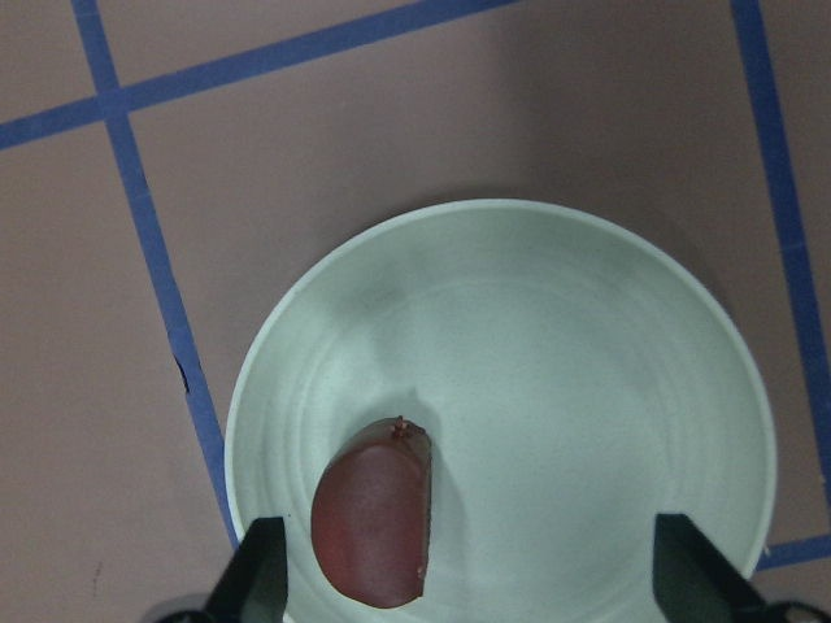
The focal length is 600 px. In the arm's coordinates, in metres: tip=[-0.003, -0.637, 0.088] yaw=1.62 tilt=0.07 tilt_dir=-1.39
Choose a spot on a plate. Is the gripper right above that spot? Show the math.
Plate: pixel (581, 383)
Where the gripper would land: (464, 434)
Error right in the image: about 0.045 m
Error up in the image: about 0.021 m
Image right, in the arm's axes = (cos(yaw), sin(yaw)) = (cos(1.62), sin(1.62)) = (-0.049, 0.999)
Image up, in the arm's axes = (-sin(yaw), cos(yaw)) = (-0.999, -0.049)
Move = error right * image right + error up * image up = 0.045 * (-0.049, 0.999) + 0.021 * (-0.999, -0.049) = (-0.023, 0.044) m
Target = tip + move = (-0.003, -0.637) + (-0.023, 0.044) = (-0.026, -0.593) m
Length of the move = sqrt((-0.023)^2 + 0.044^2) = 0.050 m
Lined up (within 0.02 m)? 0.050 >= 0.02, so no
